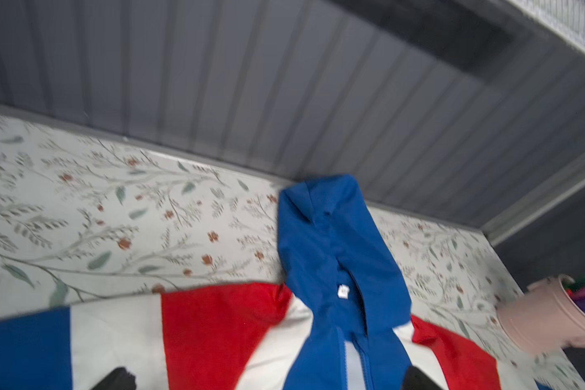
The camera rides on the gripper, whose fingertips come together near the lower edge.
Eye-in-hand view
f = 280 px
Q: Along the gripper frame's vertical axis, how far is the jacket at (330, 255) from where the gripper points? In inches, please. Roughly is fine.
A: 6 inches down
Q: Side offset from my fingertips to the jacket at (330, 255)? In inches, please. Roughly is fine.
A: 4 inches right
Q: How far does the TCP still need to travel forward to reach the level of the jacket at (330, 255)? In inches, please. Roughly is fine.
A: 12 inches
